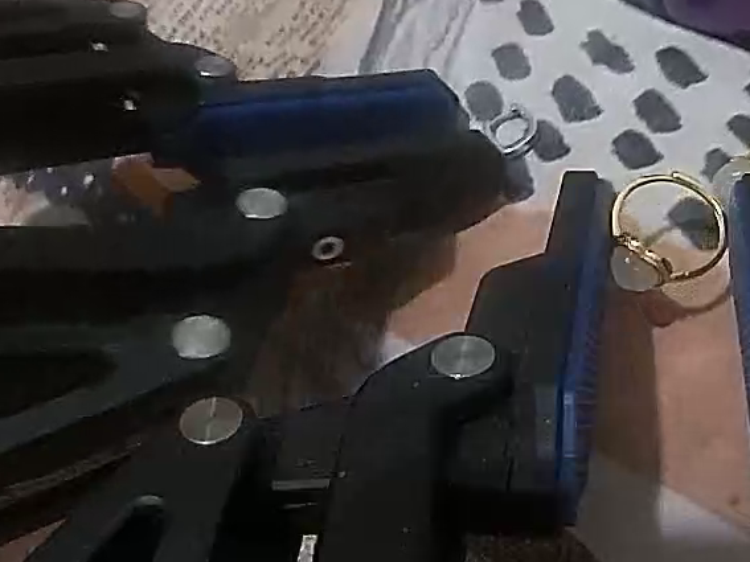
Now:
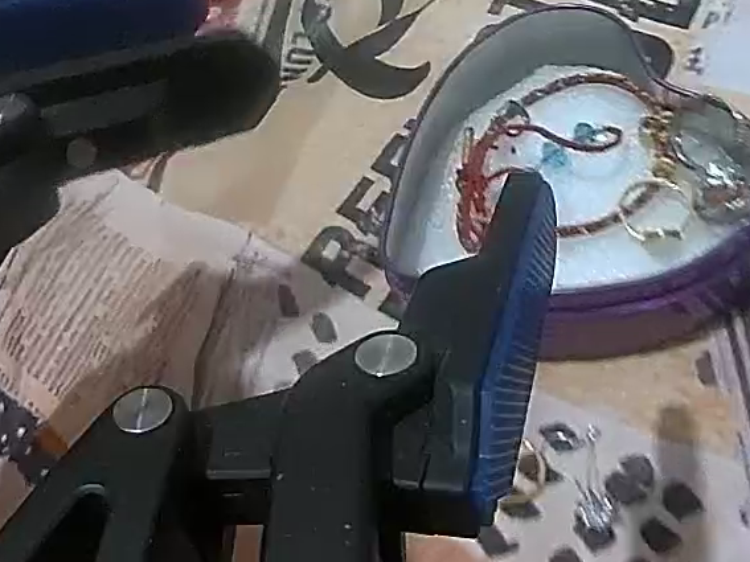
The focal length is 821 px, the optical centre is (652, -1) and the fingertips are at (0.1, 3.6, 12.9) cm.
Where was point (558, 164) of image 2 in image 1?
out of view
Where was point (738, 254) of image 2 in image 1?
out of view
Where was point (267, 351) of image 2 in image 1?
[463, 40]
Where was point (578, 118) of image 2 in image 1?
out of view
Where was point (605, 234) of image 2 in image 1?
out of view
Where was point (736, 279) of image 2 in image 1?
out of view
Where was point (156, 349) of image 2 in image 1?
[300, 53]
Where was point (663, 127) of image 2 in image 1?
out of view
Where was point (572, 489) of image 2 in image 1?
out of view
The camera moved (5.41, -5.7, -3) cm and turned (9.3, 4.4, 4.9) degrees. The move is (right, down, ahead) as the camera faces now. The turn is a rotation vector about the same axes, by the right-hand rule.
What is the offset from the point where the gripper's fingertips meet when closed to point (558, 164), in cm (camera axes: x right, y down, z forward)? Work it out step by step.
Same point in image 1: out of view, so can't triangulate
Estimated depth ~ 21.5 cm
Right of the camera = (x - centre x) * depth / focal length = (558 - 652) * 21.5 / 821 = -2.5 cm
Down from the camera = (y - centre y) * depth / focal length = (164 - (-1)) * 21.5 / 821 = 4.3 cm
From the fingertips = (right, down, depth) - fingertips = (-2.5, 4.3, 21.5) - (0.1, 3.6, 12.9) = (-2.6, 0.7, 8.6) cm
Would closing now pinch that exact spot? no
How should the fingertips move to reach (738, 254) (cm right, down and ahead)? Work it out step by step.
Same point in image 1: out of view, so can't triangulate
Estimated depth ~ 19.1 cm
Right of the camera ~ 2.1 cm
Down from the camera ~ 6.2 cm
From the fingertips = (right, down, depth) - fingertips = (2.1, 6.2, 19.1) - (0.1, 3.6, 12.9) = (2.0, 2.6, 6.2) cm
Would closing now pinch that exact spot? no
